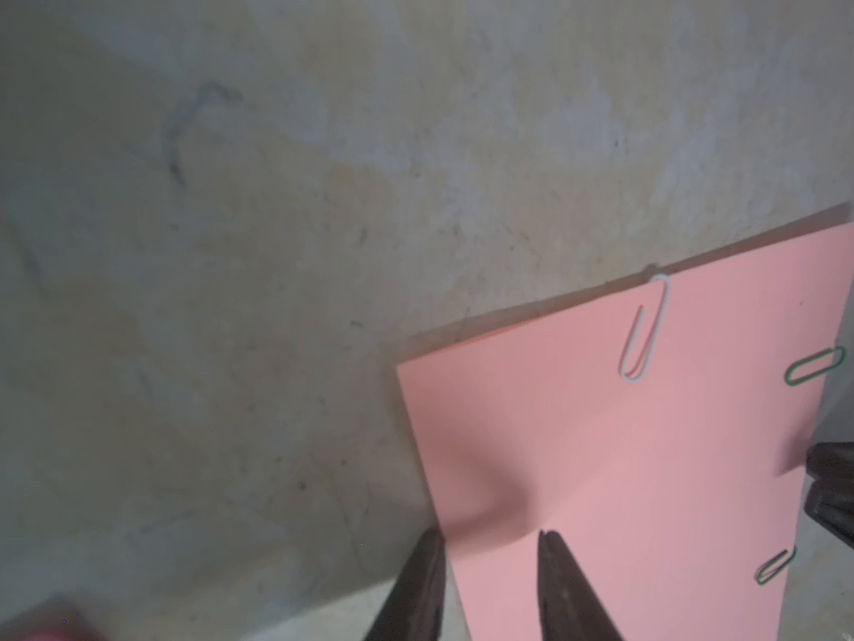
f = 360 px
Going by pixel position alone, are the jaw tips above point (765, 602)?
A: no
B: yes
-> B
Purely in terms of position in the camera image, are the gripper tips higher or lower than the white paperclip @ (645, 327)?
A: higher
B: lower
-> B
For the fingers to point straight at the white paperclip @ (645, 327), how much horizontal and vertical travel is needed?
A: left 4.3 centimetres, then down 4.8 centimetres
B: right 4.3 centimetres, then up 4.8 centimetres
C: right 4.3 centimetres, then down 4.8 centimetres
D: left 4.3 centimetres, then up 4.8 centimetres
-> B
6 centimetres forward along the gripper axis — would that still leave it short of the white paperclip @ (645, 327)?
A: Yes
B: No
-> B
